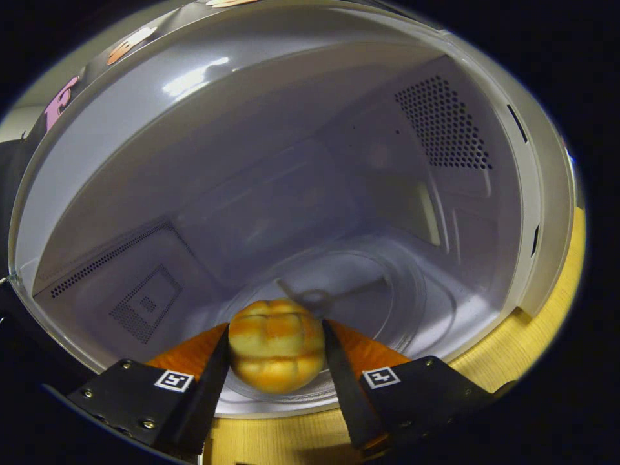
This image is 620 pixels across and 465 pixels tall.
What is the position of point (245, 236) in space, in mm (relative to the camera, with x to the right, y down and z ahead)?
(-92, 7, 290)

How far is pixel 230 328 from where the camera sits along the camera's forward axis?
4.22 inches

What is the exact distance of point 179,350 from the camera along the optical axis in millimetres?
80

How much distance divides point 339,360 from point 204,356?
70 mm

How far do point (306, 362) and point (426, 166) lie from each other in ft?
0.518

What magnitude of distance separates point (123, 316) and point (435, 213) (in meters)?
0.295

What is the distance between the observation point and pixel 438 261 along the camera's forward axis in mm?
157

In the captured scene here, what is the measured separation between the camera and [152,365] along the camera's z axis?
0.059 m

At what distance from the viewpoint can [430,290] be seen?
14.9cm

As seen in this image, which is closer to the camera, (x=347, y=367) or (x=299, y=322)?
(x=347, y=367)

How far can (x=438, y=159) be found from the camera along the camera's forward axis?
10.8 centimetres

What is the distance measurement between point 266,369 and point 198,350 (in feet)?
0.127

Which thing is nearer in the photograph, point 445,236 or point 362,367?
point 362,367

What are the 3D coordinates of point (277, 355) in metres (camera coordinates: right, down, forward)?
(-0.015, 0.075, 0.094)

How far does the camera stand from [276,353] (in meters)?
0.095

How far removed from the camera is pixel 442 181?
11.6 centimetres

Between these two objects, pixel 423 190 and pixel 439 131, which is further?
pixel 423 190
